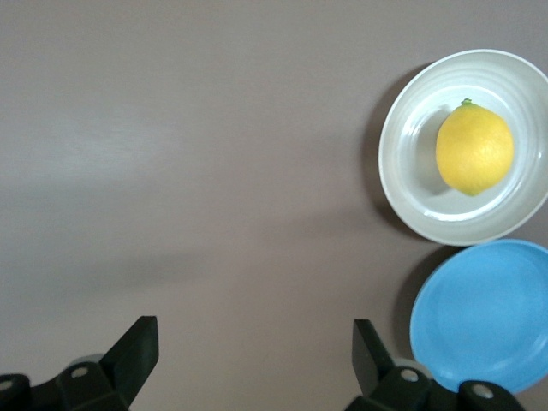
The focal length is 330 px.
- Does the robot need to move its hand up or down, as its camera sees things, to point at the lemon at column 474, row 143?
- Up.
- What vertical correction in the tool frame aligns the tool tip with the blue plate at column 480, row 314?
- You'd move 0.083 m down.
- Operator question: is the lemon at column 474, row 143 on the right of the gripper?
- Yes.
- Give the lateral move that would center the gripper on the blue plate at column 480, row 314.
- That's 0.254 m to the right.
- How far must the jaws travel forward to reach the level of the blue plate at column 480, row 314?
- 0.223 m more.
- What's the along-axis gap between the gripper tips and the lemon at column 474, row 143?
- 0.142 m ahead.
